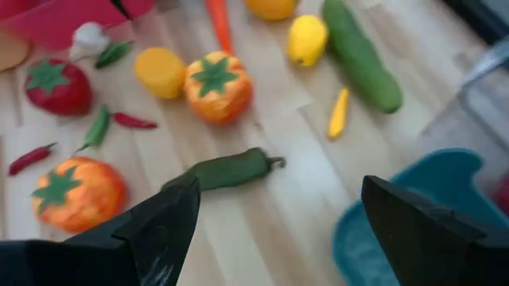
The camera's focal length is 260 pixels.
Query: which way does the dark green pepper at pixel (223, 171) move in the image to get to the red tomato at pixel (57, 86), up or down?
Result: Up
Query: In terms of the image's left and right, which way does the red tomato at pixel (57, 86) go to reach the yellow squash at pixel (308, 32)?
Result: Right
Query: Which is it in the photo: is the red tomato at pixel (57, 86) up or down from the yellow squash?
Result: Down
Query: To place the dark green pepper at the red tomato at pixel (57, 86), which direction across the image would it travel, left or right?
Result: Left
